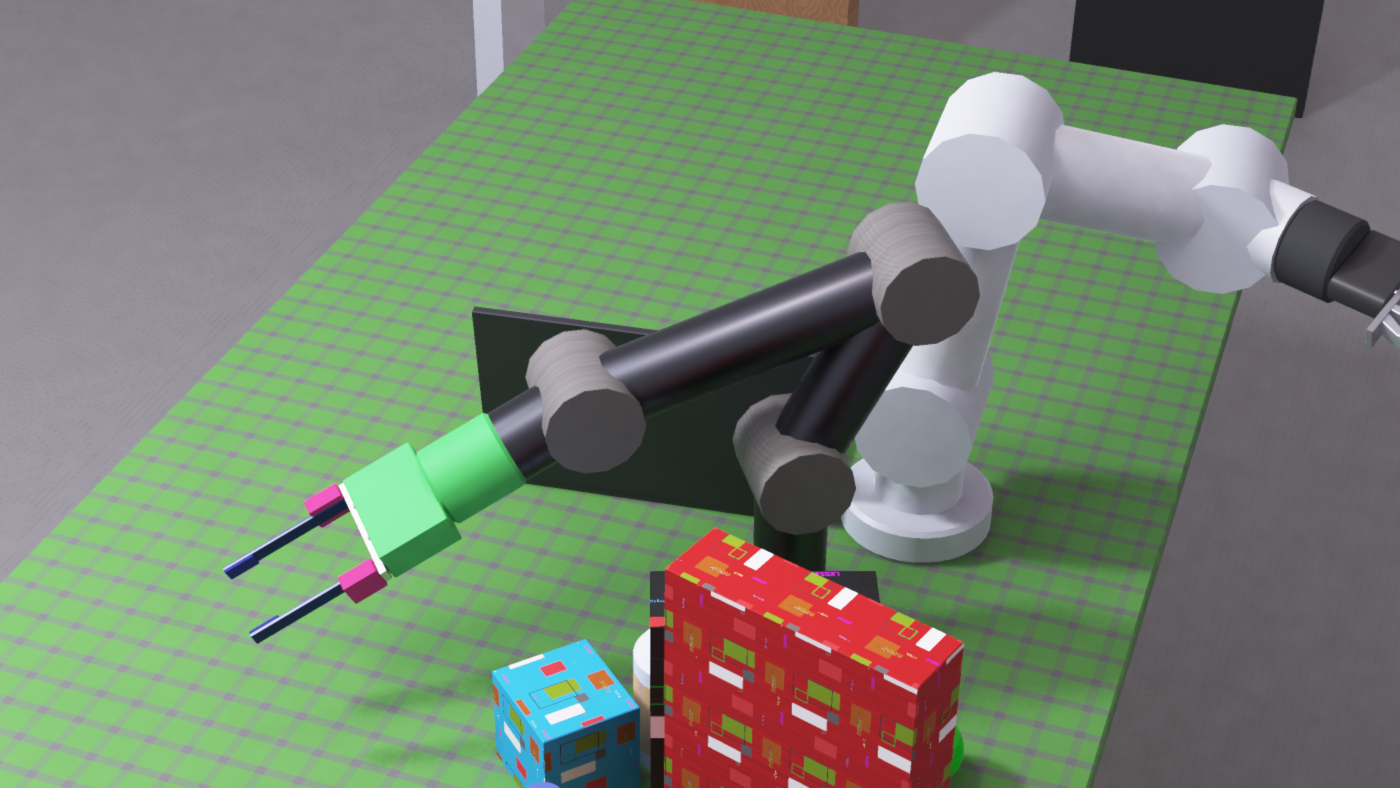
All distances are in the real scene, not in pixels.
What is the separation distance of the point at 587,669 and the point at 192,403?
632 millimetres

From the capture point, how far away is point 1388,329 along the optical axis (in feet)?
5.816

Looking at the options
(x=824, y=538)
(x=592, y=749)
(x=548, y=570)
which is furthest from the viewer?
(x=548, y=570)

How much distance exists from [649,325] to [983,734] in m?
0.663

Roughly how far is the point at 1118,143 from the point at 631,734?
62.0 cm

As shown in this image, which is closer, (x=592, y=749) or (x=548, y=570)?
(x=592, y=749)

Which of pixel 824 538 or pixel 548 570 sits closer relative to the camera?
pixel 824 538

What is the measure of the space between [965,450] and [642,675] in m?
0.370

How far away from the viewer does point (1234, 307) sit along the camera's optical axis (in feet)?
7.608

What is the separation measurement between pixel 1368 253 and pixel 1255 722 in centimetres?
135.0

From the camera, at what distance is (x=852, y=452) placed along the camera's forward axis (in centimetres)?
209.4

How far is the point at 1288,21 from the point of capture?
4.402m

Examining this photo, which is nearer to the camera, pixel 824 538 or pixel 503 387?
pixel 824 538

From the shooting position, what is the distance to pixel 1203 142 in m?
1.897

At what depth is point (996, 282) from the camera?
182.6 centimetres

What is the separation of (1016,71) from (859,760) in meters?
1.520

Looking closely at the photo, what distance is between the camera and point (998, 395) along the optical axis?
2176 mm

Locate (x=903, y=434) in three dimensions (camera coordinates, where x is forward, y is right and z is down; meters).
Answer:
(1.894, 0.173, 0.034)

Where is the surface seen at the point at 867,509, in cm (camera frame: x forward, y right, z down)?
(196.4, 14.8, 10.2)

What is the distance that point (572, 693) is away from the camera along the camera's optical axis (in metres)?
1.683

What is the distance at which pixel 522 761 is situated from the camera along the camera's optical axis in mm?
1697

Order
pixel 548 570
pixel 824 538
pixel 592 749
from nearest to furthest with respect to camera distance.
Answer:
pixel 592 749, pixel 824 538, pixel 548 570

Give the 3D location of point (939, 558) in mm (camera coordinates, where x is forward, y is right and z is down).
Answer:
(1952, 210, 144)
